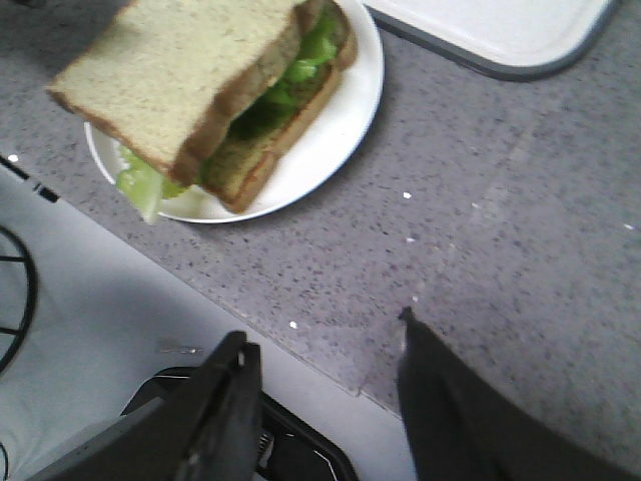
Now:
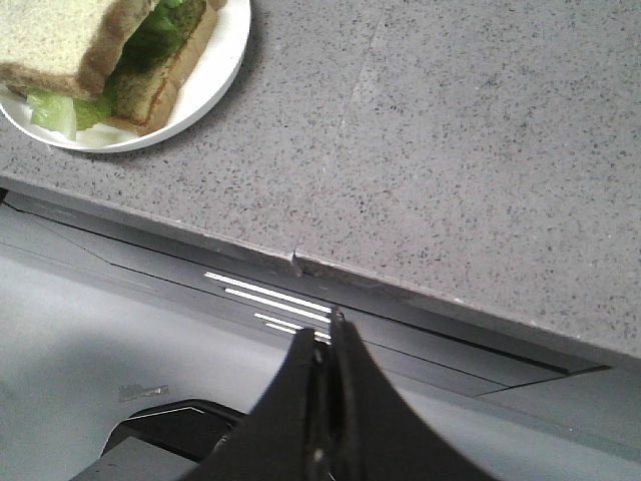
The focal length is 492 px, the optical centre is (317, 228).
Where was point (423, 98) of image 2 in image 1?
[556, 241]
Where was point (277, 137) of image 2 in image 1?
[372, 244]
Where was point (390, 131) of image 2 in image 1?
[505, 272]
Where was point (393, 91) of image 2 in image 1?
[521, 222]
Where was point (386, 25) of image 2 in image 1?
[534, 134]
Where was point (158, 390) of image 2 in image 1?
[193, 350]
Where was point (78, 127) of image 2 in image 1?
[164, 198]
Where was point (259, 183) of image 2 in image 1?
[340, 295]
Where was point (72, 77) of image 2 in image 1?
[166, 167]
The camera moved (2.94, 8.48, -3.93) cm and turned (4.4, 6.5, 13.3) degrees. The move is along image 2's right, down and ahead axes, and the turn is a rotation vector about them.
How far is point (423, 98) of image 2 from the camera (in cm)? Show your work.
Same point in image 1: (556, 241)
Lens distortion: small
Corrected for the turn = (556, 241) rotated by (-4.4, -6.5, -13.3) degrees = (492, 230)
Disparity in y = 230 − 98 = 132 px
Pixels from centre = 230 − 228 = 2 px
Depth = (focal length × move down − pixels from centre × move ahead) / disparity = (492 × 8.48 − 2 × (-3.93)) / 132 = (4172.16 − (-7.86)) / 132 = 4180.02 / 132 = 31.7 cm
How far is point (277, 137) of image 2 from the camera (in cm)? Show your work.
Same point in image 1: (372, 244)
Lens distortion: small
Corrected for the turn = (372, 244) rotated by (-4.4, -6.5, -13.3) degrees = (323, 275)
Disparity in y = 275 − 137 = 138 px
Pixels from centre = 275 − 228 = 47 px
Depth = (focal length × move down − pixels from centre × move ahead) / disparity = (492 × 8.48 − 47 × (-3.93)) / 138 = (4172.16 − (-184.71)) / 138 = 4356.87 / 138 = 31.6 cm
